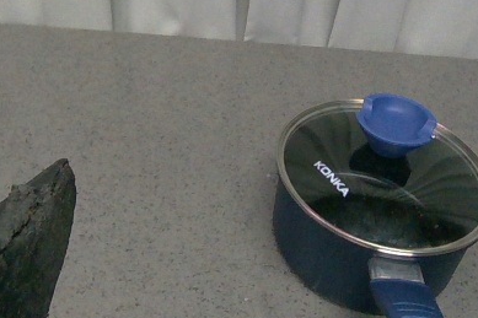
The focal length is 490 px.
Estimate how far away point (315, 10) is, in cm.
70.6
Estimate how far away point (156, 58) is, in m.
0.68
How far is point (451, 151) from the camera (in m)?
0.41
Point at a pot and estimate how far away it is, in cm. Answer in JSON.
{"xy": [374, 228], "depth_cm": 33.5}
